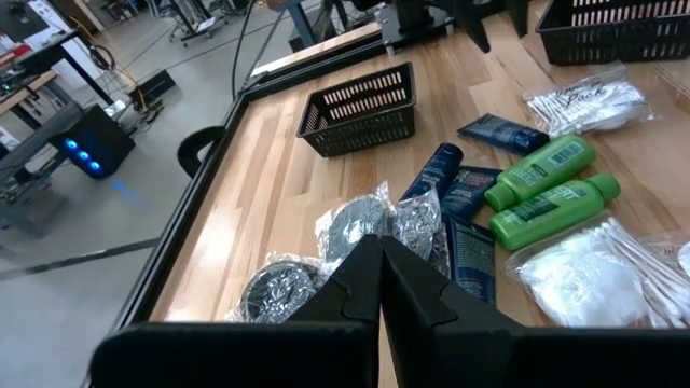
Q: After mirroring the image top-to-bottom, is the dark blue tube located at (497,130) on the left or right side?
A: right
Q: If the gripper and the dark blue tube were listed in the camera's left-to-right order, would the dark blue tube come first?
A: no
